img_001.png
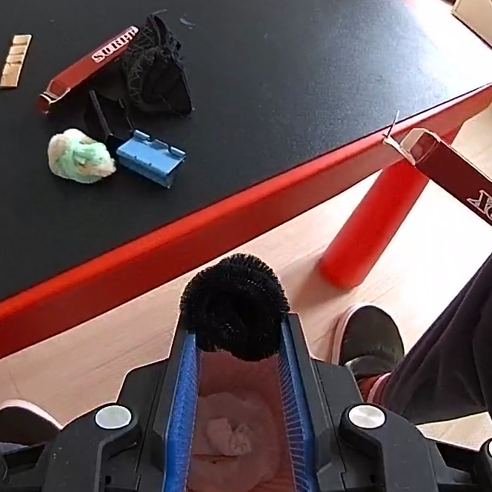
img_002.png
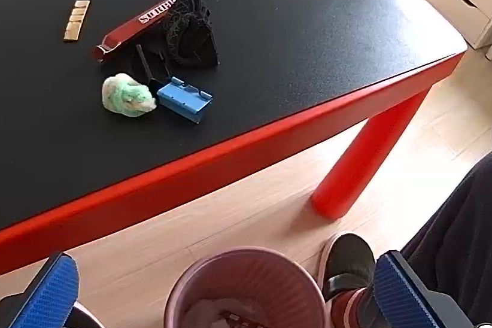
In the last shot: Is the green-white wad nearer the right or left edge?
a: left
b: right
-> a: left
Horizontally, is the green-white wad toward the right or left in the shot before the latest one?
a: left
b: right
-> a: left
